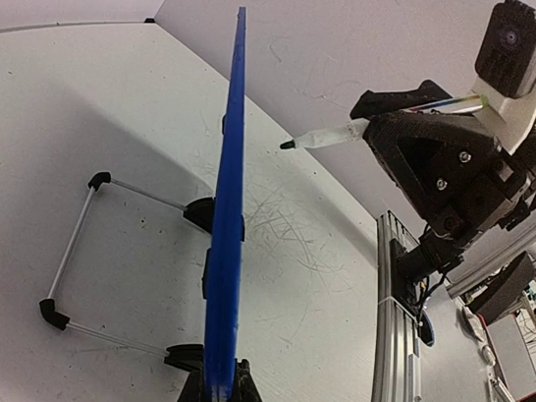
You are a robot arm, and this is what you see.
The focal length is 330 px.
What would it take, sideways and vertically, for the arm to point at the marker seen at x=329, y=136 (millimetres)? No need to be exact.

Right: 49 mm / up: 55 mm.

The marker seen at x=329, y=136 — how far ahead of the fingertips along the approach axis (millimetres)? No need to be exact.

85 mm.

